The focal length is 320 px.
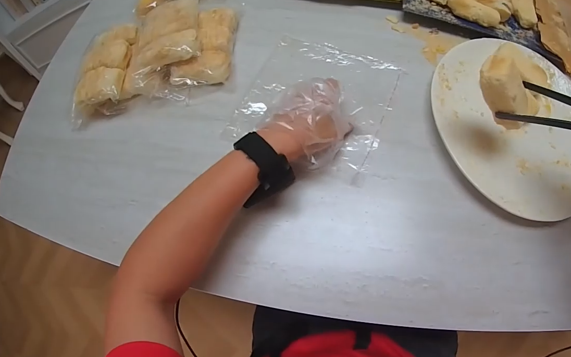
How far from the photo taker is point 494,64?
0.256 m

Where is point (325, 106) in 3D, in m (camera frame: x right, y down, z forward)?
(0.042, -0.079, 0.340)

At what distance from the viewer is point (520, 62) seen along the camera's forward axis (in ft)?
1.179

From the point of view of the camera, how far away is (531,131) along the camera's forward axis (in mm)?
366

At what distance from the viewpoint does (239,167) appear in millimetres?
293

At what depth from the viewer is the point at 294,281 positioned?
1.158 ft

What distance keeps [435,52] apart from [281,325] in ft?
1.727

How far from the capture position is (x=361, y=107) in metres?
0.414

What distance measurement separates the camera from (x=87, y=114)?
46.4 centimetres

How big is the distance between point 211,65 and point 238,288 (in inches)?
11.94

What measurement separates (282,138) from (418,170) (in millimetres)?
182

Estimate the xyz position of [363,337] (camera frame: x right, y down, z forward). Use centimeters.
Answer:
(10.9, 23.8, 42.3)

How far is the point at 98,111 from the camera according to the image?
466mm

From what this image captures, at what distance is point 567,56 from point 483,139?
0.336 meters

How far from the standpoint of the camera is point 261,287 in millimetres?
357

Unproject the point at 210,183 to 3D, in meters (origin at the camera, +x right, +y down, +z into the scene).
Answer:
(-0.068, 0.004, 0.284)

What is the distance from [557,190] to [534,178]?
0.046 meters

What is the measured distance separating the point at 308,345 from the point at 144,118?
424 millimetres
